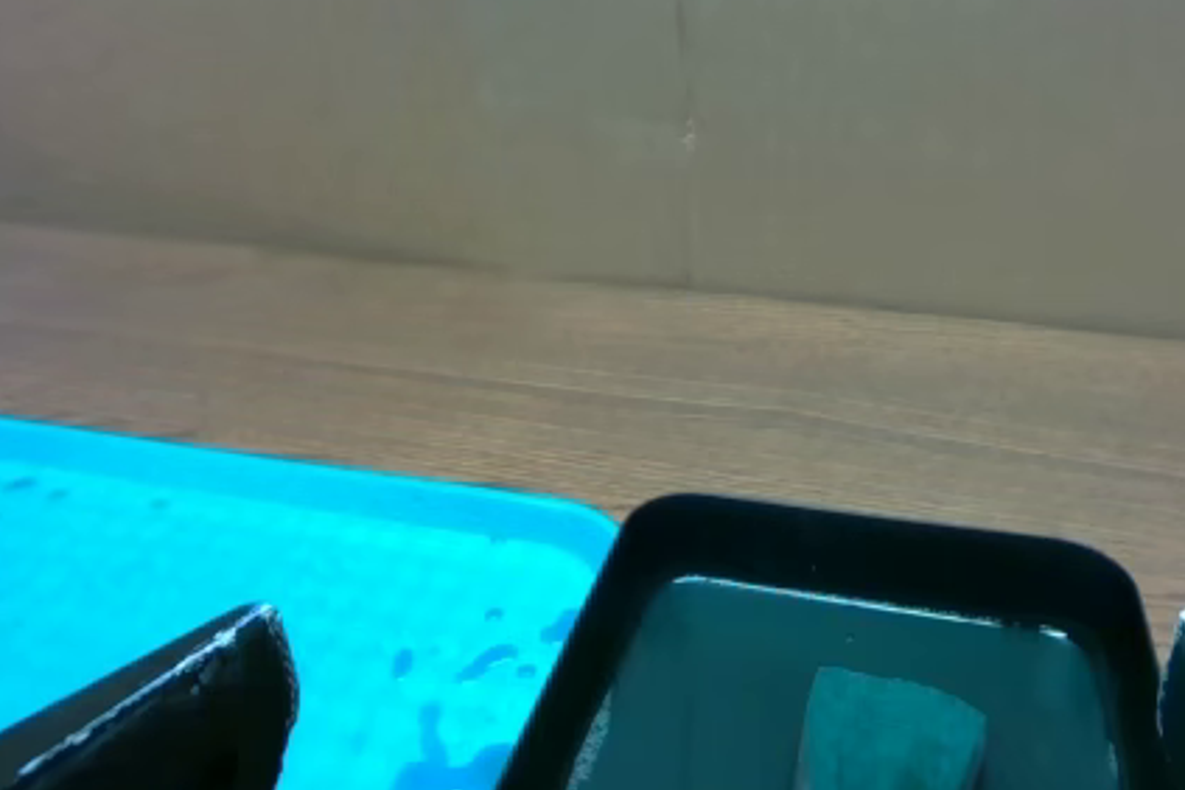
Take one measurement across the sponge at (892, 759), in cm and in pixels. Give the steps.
Physical span ≈ 5.0 cm
Edge pixels: (802, 746), (977, 773)
Apparent span = sqrt((977 - 802)^2 + (773 - 746)^2) = 177 px
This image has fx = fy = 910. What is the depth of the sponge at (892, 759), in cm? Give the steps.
Depth = focal length * physical span / apparent span = 910 * 5.0 / 177 = 25.7 cm
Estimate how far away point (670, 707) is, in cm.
31.1
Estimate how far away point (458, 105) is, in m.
0.641
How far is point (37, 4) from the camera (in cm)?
69.7
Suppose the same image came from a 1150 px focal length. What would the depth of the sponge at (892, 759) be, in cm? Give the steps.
Depth = focal length * physical span / apparent span = 1150 * 5.0 / 177 = 32.5 cm
